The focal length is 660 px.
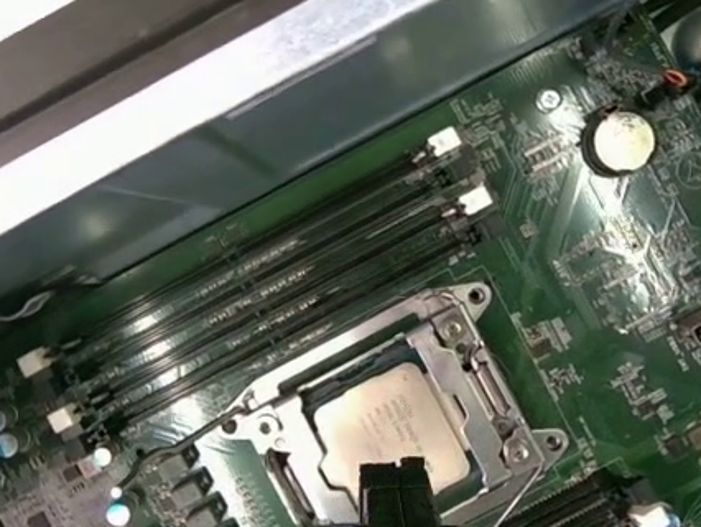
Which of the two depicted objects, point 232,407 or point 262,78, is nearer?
point 262,78

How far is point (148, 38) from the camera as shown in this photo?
69mm

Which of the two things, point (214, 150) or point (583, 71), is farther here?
point (583, 71)

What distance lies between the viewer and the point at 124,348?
0.727ft

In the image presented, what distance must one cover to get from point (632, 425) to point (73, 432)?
18.5 cm

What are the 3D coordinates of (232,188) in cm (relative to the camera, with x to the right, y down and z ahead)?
(-3.3, -2.1, 18.3)

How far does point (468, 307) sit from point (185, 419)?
0.337ft

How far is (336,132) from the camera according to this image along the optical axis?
0.594ft

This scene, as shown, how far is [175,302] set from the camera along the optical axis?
0.725 ft

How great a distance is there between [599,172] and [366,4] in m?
0.168

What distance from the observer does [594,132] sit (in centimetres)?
21.2

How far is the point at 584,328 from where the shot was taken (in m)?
0.219

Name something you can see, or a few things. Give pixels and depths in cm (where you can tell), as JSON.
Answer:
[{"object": "thin wire lever", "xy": [163, 452]}, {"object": "cpu cover", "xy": [479, 386], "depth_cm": 21.5}]

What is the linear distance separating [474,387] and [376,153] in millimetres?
83

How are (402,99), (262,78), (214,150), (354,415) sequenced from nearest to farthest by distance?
(262,78)
(214,150)
(402,99)
(354,415)

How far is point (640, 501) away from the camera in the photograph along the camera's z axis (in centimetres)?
20.4

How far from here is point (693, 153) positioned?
21.6 cm

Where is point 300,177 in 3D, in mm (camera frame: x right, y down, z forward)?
(-16, -29, 215)
